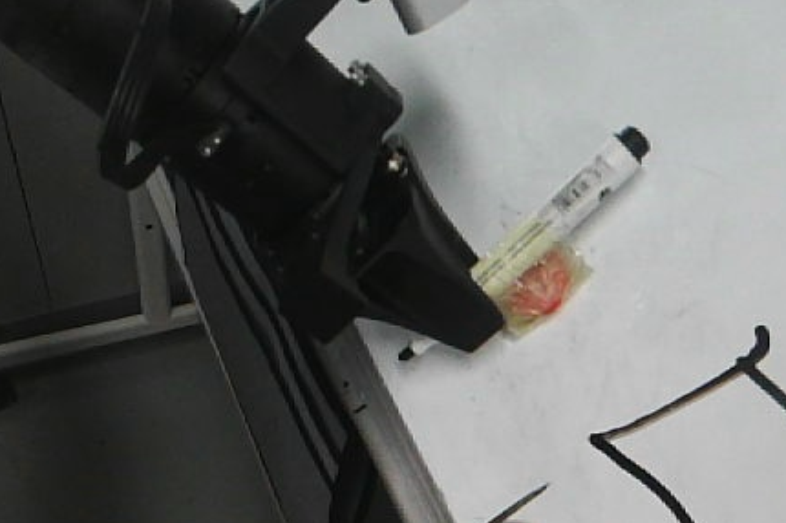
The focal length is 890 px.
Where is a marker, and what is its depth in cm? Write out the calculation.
Position in the image: (616, 163)
Endpoints: (482, 287), (644, 136)
Apparent span = sqrt((644 - 482)**2 + (287 - 136)**2) = 221 px
True span ~ 8.3 cm
Distance from the camera = focal length * true span / apparent span = 890 * 8.3 / 221 = 33.4 cm
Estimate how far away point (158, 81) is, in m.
0.265
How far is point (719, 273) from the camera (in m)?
0.327
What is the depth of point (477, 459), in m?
0.358
